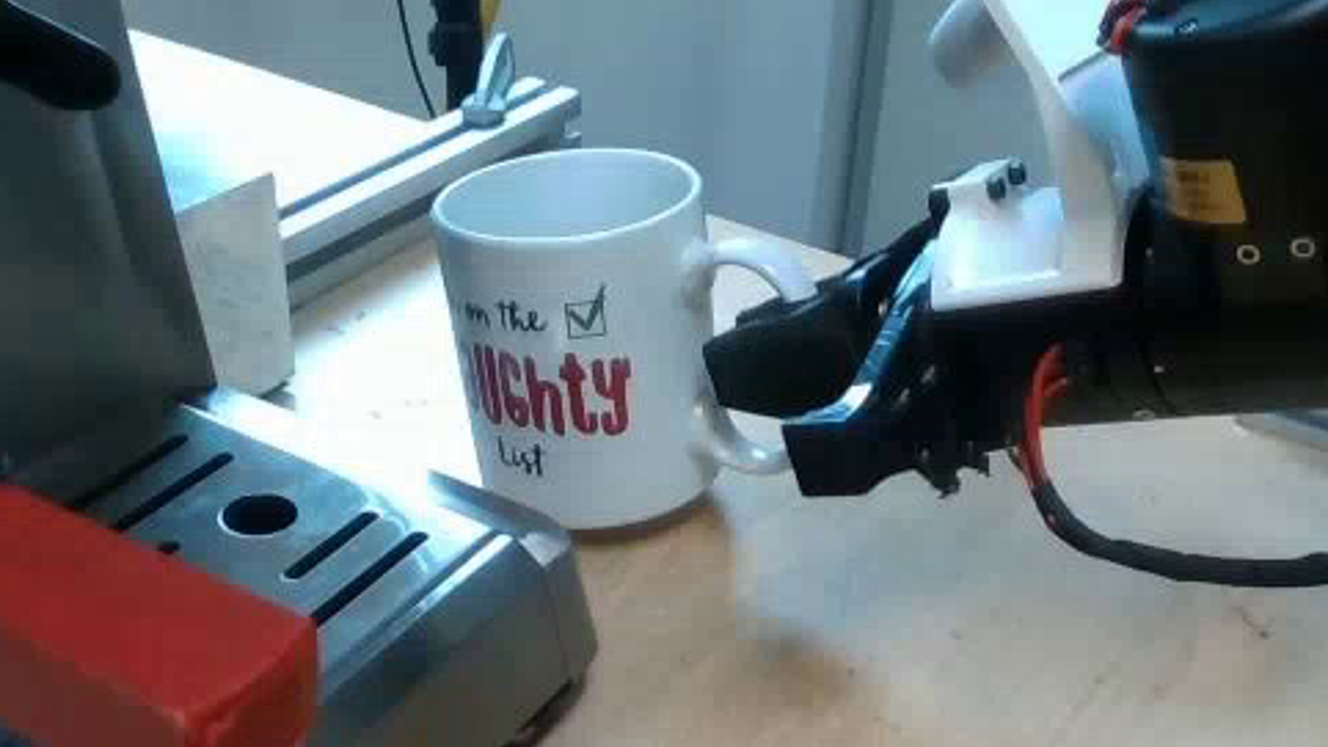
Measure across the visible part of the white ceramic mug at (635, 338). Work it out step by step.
Physical span ≈ 11.7 cm
Endpoints: (600, 150), (669, 516)
Span in pixels = √((669 - 600)² + (516 - 150)²) = 372 px
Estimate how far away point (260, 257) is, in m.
0.555
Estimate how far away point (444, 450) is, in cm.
56.6
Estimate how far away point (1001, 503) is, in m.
0.565
